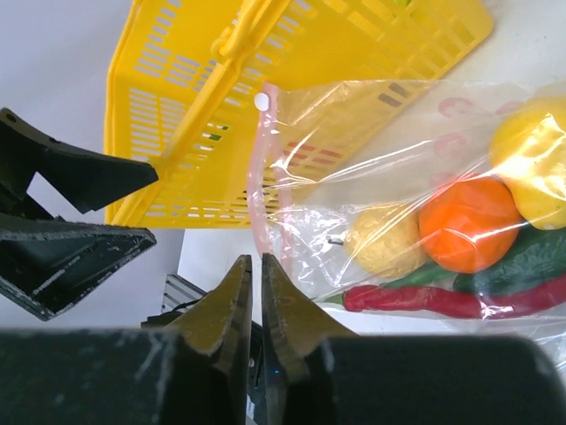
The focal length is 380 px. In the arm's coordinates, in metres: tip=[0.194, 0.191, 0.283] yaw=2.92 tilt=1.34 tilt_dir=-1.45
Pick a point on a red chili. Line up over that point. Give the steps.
Red chili: at (411, 298)
Where the gripper would land: (506, 284)
Offset right in the image ≈ -0.078 m
Offset up in the image ≈ -0.006 m
Image right, in the arm's axes = (cos(yaw), sin(yaw)) = (cos(2.92), sin(2.92)) = (-0.976, 0.220)
Image up, in the arm's axes = (-sin(yaw), cos(yaw)) = (-0.220, -0.976)
Move = offset right × image right + offset up × image up = -0.078 × (-0.976, 0.220) + (-0.006) × (-0.220, -0.976) = (0.077, -0.011) m
New position = tip + move = (0.194, 0.191) + (0.077, -0.011) = (0.271, 0.180) m
Distance to move = √(0.077² + (-0.011)²) = 0.078 m
Lined up already (within 0.02 m)? 0.078 ≥ 0.02, so no
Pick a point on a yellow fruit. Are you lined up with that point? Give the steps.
Yellow fruit: at (557, 141)
Where the gripper would land: (506, 284)
Offset right in the image ≈ 0.056 m
Offset up in the image ≈ 0.085 m
Image right, in the arm's axes = (cos(yaw), sin(yaw)) = (cos(2.92), sin(2.92)) = (-0.976, 0.220)
Image up, in the arm's axes = (-sin(yaw), cos(yaw)) = (-0.220, -0.976)
Move = offset right × image right + offset up × image up = 0.056 × (-0.976, 0.220) + 0.085 × (-0.220, -0.976) = (-0.073, -0.071) m
New position = tip + move = (0.194, 0.191) + (-0.073, -0.071) = (0.121, 0.120) m
Distance to move = √((-0.073)² + (-0.071)²) = 0.102 m
Lined up (within 0.02 m)? 0.102 ≥ 0.02, so no
